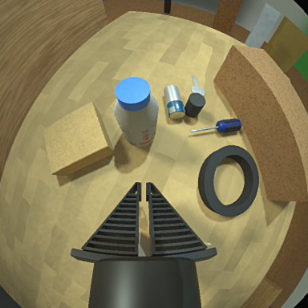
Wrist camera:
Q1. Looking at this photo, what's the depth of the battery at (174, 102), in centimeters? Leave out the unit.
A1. 18.9

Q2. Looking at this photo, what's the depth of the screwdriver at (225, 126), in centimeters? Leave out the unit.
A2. 19.1

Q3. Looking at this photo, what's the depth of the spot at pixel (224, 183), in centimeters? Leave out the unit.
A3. 19.3

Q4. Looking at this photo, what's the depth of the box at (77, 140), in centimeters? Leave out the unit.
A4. 15.8

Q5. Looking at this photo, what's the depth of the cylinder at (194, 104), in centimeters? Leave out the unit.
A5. 17.8

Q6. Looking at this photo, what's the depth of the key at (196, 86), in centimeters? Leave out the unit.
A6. 22.4

